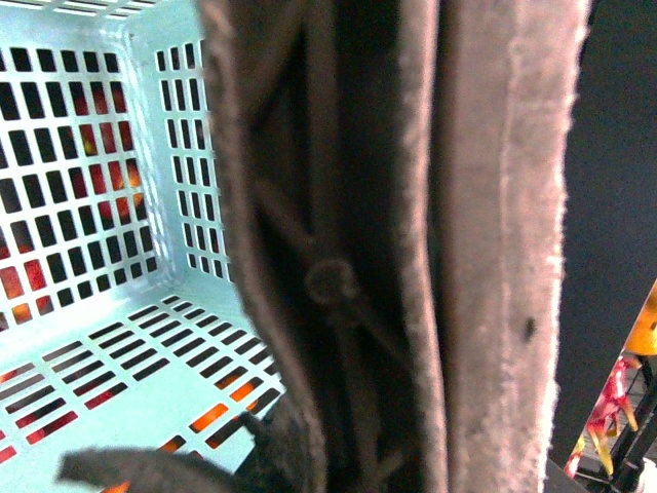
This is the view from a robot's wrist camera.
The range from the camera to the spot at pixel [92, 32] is 26.8 centimetres.
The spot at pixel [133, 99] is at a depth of 29.5 centimetres.
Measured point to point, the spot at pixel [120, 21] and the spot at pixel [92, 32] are 2.1 centimetres apart.
